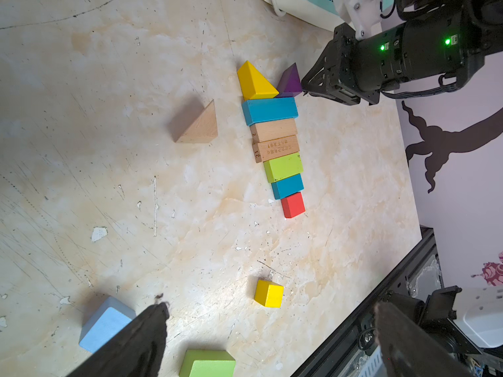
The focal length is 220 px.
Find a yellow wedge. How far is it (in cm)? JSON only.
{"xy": [254, 81], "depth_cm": 28.7}
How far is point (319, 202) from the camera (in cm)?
38.3
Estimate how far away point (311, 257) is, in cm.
36.2
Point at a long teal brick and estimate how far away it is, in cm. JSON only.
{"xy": [270, 110], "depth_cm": 31.5}
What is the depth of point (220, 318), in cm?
26.6
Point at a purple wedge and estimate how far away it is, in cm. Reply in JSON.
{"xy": [290, 80], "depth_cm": 32.6}
